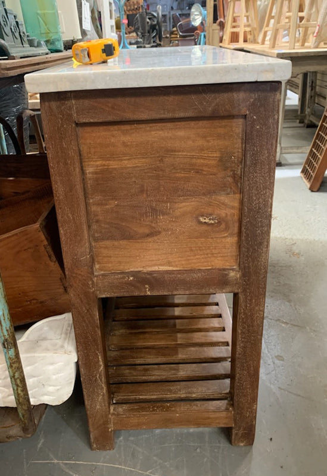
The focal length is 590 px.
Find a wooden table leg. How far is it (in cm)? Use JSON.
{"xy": [252, 266], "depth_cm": 125.4}
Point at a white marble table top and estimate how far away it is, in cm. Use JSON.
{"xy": [161, 71], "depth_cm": 108.1}
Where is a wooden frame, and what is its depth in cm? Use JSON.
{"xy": [171, 278], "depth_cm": 126.8}
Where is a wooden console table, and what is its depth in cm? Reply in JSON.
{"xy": [165, 231], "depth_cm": 122.7}
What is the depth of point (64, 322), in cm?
147.0
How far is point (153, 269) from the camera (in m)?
1.262
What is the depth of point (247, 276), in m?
1.266
